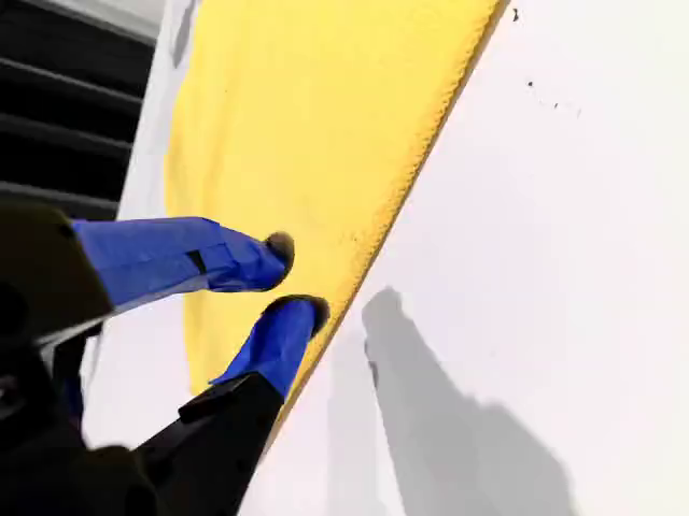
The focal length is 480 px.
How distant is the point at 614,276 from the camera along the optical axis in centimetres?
9.3

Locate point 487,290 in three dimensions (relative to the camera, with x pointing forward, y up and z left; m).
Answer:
(0.118, -0.008, -0.034)

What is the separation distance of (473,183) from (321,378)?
91mm

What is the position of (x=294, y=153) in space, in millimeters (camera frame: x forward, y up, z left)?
(217, 47, 24)

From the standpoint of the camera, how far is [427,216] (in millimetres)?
140

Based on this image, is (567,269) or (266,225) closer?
(567,269)

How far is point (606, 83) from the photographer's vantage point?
0.10m

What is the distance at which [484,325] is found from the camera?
0.12 metres

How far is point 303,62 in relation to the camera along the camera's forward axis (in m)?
0.22

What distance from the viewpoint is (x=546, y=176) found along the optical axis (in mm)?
108

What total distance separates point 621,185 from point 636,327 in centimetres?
2.7

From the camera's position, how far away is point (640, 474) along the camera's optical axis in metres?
0.09

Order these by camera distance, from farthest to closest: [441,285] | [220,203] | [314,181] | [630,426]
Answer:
[220,203] → [314,181] → [441,285] → [630,426]

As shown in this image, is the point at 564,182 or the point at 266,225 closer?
the point at 564,182

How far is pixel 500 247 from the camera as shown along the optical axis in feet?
0.38

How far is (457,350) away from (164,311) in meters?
0.34

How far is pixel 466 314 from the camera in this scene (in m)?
0.12

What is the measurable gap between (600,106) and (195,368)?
26.6cm

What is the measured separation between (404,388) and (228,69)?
0.26 m

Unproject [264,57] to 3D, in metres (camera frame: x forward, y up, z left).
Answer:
(0.264, 0.108, 0.046)

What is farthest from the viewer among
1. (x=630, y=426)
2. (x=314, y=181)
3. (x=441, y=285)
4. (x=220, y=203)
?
(x=220, y=203)

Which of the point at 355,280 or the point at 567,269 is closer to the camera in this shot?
the point at 567,269

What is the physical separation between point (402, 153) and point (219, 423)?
0.320 feet
